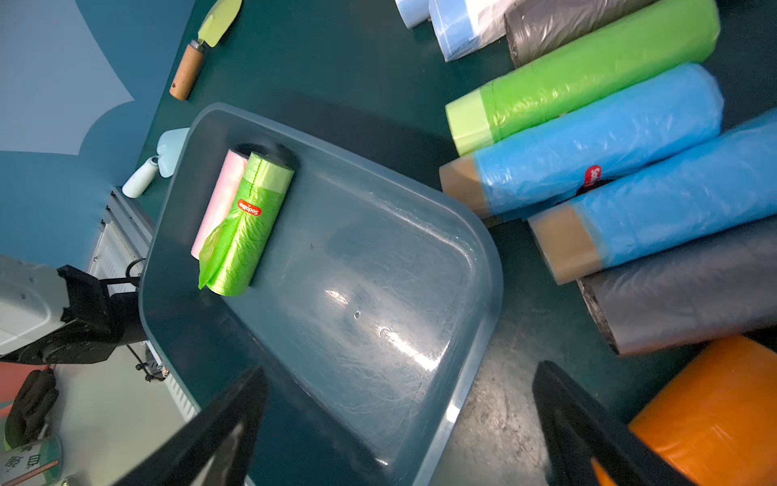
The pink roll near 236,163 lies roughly 304mm from the fingertips.
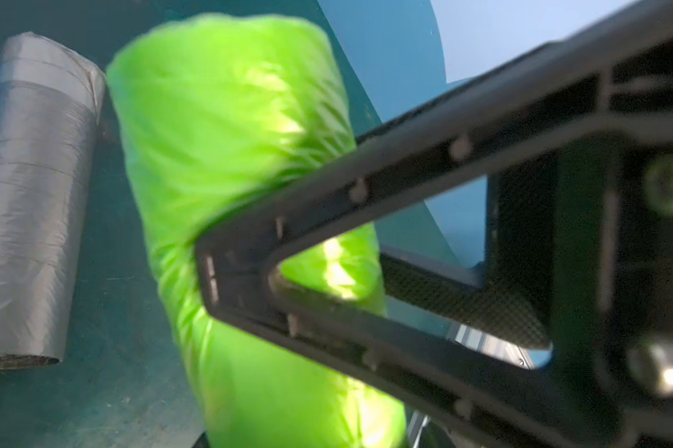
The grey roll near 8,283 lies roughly 140mm from the fingertips.
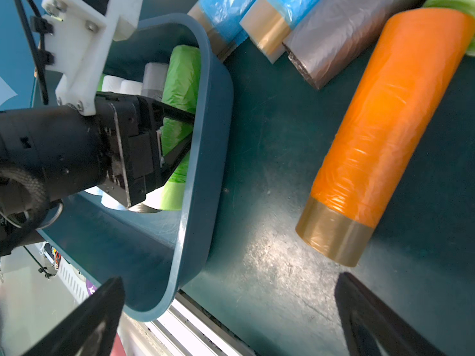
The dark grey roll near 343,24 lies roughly 168mm from the fingertips.
